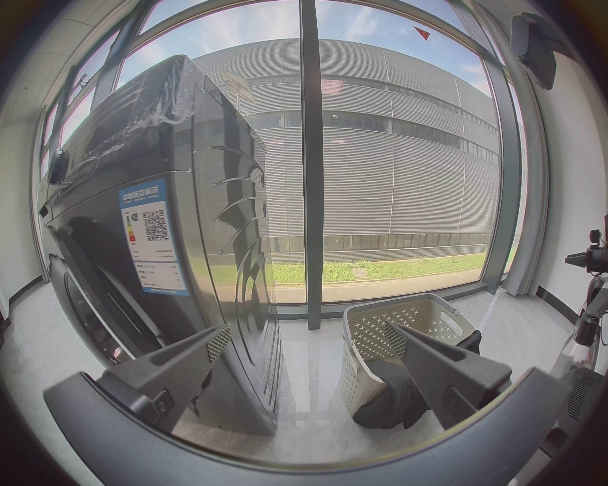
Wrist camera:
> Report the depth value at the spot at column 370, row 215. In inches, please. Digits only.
24.0
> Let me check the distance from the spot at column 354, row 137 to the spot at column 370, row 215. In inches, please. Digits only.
12.0
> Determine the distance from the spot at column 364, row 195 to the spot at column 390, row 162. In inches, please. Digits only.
6.7
